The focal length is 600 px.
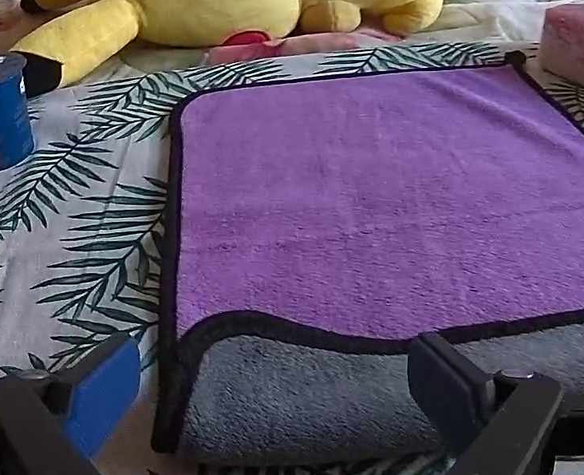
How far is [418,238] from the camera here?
0.992ft

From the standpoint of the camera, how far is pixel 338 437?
0.648 ft

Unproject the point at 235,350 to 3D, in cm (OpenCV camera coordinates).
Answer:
(-2.0, 4.1, 21.2)

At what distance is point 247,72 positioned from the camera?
466 millimetres

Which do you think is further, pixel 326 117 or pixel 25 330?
pixel 326 117

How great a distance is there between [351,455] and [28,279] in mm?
192

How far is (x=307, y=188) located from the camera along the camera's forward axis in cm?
33.7

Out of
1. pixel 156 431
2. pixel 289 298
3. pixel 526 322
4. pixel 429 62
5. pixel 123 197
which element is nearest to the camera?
pixel 156 431

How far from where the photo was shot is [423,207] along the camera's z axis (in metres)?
0.321

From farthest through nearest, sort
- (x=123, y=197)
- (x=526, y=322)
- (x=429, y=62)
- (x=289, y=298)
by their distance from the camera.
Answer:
(x=429, y=62) → (x=123, y=197) → (x=289, y=298) → (x=526, y=322)

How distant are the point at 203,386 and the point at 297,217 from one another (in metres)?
0.140

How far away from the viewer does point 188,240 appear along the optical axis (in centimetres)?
30.2

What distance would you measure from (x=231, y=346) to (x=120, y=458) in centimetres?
6.4

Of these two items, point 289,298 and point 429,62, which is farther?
point 429,62

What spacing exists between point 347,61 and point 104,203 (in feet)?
0.794

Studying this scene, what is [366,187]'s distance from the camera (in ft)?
1.104

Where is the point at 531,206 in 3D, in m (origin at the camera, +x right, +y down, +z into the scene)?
(0.136, -0.016, 0.317)

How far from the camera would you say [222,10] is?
0.524m

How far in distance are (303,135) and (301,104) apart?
0.136ft

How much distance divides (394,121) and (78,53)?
0.910 feet

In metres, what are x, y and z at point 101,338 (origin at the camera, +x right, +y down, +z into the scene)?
(-0.085, 0.046, 0.256)

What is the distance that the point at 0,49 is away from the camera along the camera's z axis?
23.23 inches
